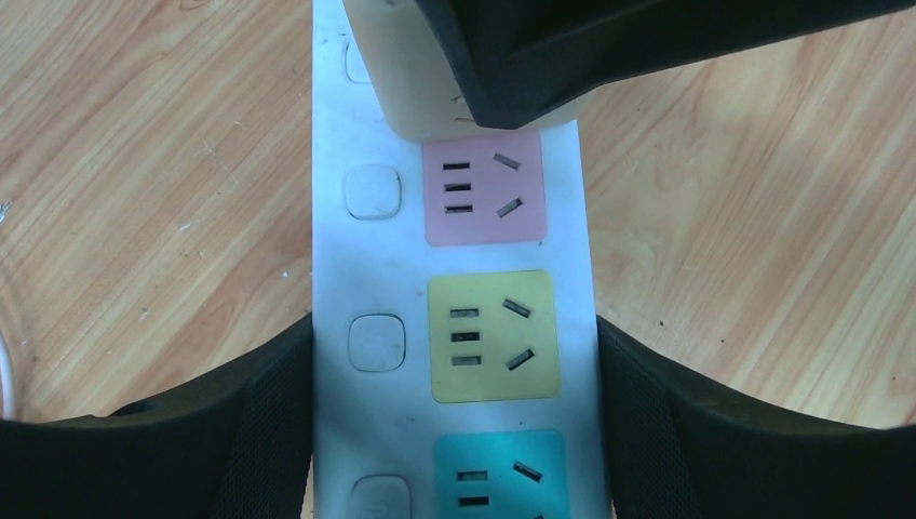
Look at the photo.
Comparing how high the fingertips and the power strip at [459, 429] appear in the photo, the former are higher.
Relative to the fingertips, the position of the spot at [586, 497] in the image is lower.
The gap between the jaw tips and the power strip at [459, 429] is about 38 mm.
